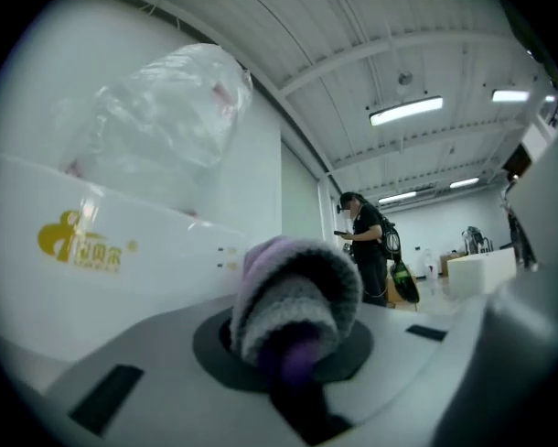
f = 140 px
sensor-to-spot at (272, 139) distance = 128 cm
the spot at (260, 147) observed depth = 108 cm
the spot at (312, 174) camera range = 261 cm
estimated depth of the spot at (255, 237) = 84 cm
foreground pick, the spot at (398, 195) vs the spot at (259, 110) = The spot at (259, 110)
the spot at (328, 165) range from camera = 251 cm
